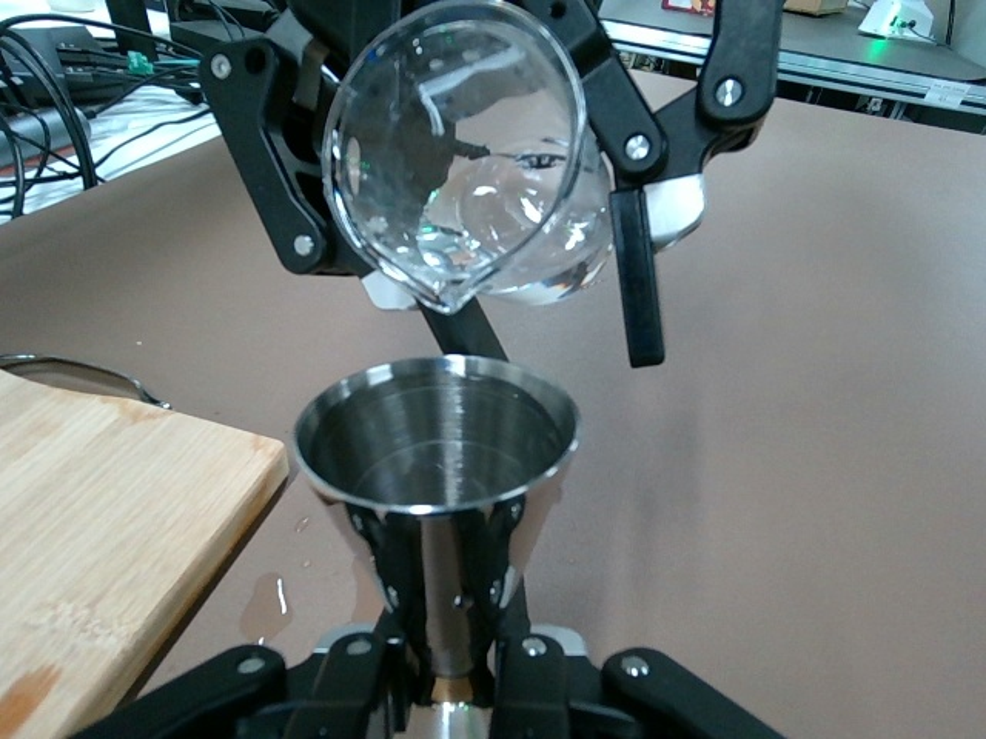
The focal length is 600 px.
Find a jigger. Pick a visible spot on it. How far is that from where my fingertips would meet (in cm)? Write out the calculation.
Where the fingertips would meet: at (461, 601), depth ≈ 16.4 cm
Jigger: at (439, 454), depth ≈ 11.9 cm
Forward = object depth - fingertip depth = 11.9 - 16.4 = -4.5 cm
Right of the fingertips ≈ -0.1 cm
Down from the fingertips ≈ -4.6 cm
Straight-line distance = √(forward² + right² + down²) = √((-4.5)² + (-0.1)² + (-4.6)²) = 6.4 cm
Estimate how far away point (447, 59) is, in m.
0.132
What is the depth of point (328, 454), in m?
0.105
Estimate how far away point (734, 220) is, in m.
0.552
